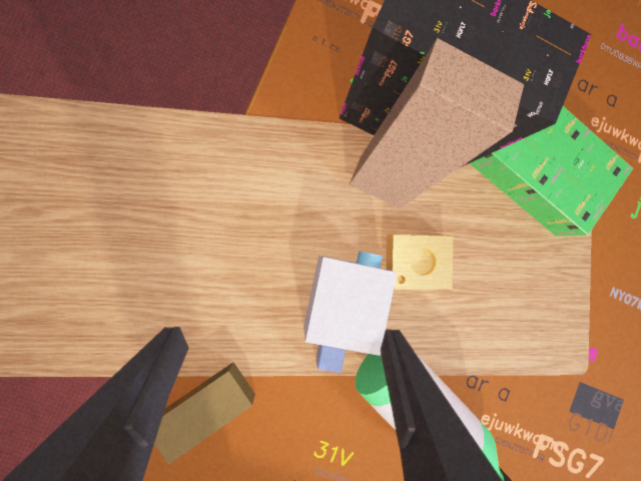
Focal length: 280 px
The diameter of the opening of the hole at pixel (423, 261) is 2.8 cm.
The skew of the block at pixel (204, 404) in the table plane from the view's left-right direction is 33°.
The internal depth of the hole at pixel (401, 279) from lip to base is 1.1 cm.
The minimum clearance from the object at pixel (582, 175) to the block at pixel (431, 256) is 8.5 cm.
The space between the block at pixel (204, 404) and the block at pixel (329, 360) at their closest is 7.1 cm.
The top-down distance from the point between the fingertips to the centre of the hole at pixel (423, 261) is 13.9 cm.
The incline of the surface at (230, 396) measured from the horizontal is 0°.
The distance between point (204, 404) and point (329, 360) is 12.4 cm.
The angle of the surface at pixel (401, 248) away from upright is 90°.
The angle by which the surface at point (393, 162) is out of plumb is 12°.
